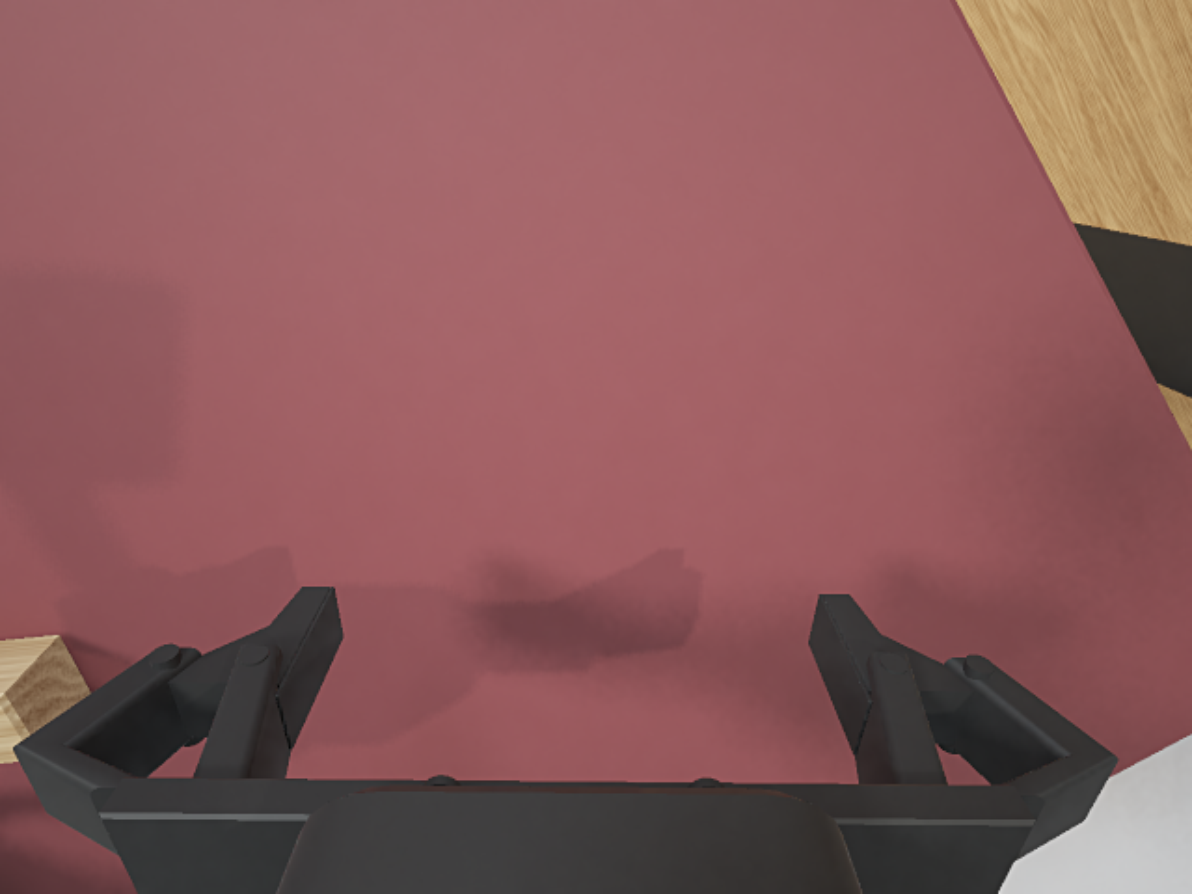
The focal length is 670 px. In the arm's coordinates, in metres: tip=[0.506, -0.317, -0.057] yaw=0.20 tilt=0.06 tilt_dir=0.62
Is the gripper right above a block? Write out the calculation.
Block: at (34, 688)
Going straight down, the gripper lands at: (571, 511)
Offset right in the picture ≈ -0.137 m
Offset up in the picture ≈ -0.041 m
Picture right, in the arm's axes = (cos(yaw), sin(yaw)) = (cos(0.20), sin(0.20)) = (0.980, 0.199)
Picture up, in the arm's axes = (-sin(yaw), cos(yaw)) = (-0.199, 0.980)
Move = offset right × picture right + offset up × picture up = -0.137 × (0.980, 0.199) + (-0.041) × (-0.199, 0.980) = (-0.126, -0.067) m
Target = tip + move = (0.506, -0.317) + (-0.126, -0.067) = (0.380, -0.384) m
Length of the move = √((-0.126)² + (-0.067)²) = 0.143 m
Lined up (within 0.02 m)? 0.143 ≥ 0.02, so no
